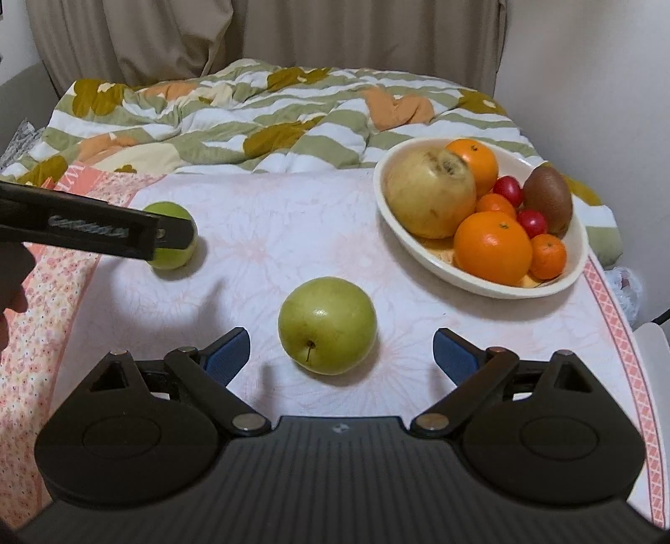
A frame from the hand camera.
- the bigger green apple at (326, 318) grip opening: 52 mm.
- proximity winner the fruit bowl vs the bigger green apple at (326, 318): The bigger green apple.
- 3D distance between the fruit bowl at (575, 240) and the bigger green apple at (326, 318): 230 mm.
